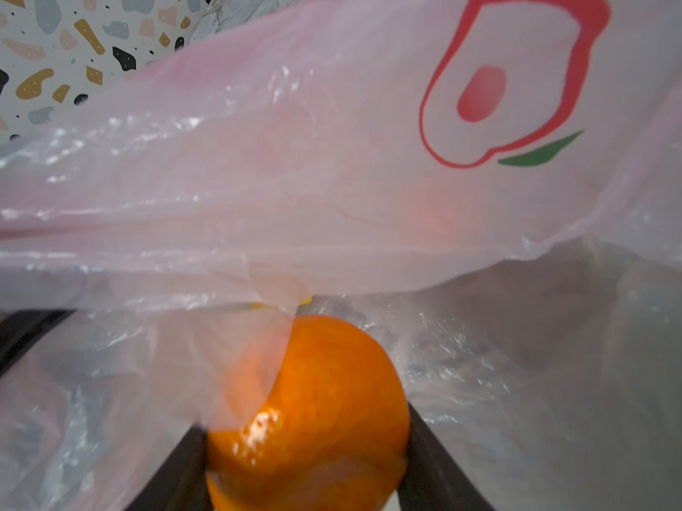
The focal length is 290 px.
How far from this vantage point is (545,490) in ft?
0.614

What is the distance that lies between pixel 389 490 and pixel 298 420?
1.34 inches

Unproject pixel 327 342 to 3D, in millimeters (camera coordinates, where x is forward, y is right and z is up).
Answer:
(76, -4, -22)

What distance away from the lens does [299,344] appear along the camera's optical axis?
0.075m

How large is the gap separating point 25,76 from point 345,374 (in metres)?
0.683

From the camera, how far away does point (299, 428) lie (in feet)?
0.223

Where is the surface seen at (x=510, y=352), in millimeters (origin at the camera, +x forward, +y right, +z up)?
(212, 114, -62)

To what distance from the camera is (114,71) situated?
0.499 metres

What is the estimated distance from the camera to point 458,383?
21.7 centimetres

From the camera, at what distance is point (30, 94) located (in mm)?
416

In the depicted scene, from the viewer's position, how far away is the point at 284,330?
78 mm

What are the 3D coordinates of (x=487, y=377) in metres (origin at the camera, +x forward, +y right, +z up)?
(0.213, 0.100, -0.079)

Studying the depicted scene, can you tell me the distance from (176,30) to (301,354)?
0.758 meters

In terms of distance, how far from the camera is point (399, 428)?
0.257 ft

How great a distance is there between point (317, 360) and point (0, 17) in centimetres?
68.6

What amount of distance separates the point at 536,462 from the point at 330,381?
0.193 metres

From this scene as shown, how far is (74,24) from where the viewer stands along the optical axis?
437 millimetres
